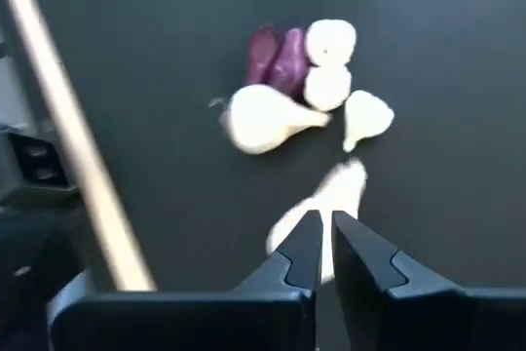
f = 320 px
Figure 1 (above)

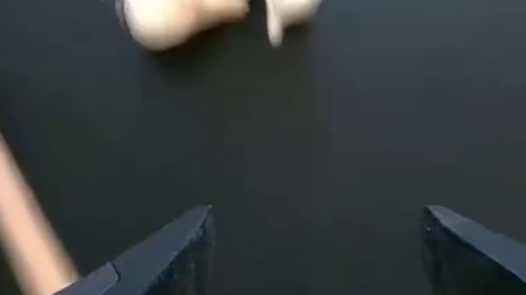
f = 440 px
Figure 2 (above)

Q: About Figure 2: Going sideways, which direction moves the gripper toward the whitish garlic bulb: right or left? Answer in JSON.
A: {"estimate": "left"}
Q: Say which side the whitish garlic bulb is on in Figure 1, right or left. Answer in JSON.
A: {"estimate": "right"}
